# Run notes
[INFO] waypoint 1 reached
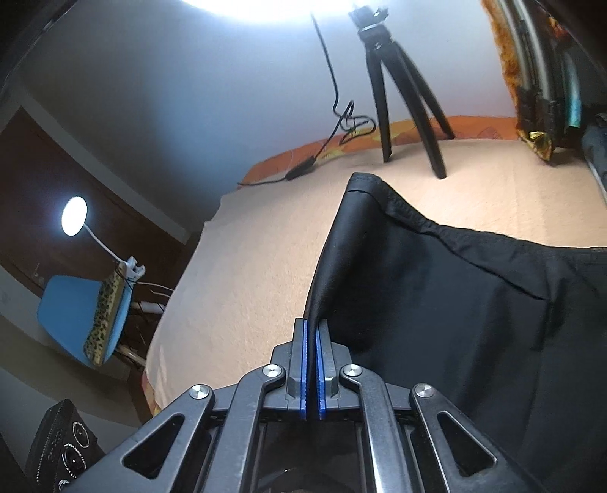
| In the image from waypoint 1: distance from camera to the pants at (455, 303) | 14.6 centimeters. |
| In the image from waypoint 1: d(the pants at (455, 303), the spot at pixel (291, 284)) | 17.4 centimeters. |
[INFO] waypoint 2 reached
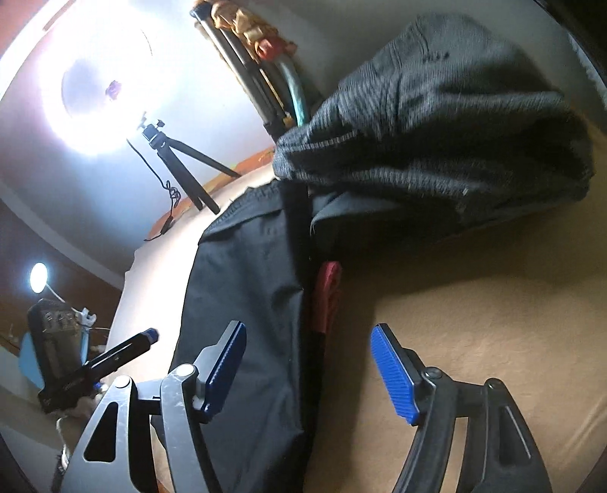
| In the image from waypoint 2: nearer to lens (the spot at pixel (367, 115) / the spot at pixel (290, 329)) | The spot at pixel (367, 115). |
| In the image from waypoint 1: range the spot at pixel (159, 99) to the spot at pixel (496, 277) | 72.9 centimeters. |
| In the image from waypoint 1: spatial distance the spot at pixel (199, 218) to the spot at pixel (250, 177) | 73.5 centimeters. |
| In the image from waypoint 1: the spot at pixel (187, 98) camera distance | 39.3 centimeters. |
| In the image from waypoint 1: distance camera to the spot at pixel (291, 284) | 26.6 centimeters. |
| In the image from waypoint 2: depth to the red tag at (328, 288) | 14.9 centimeters. |
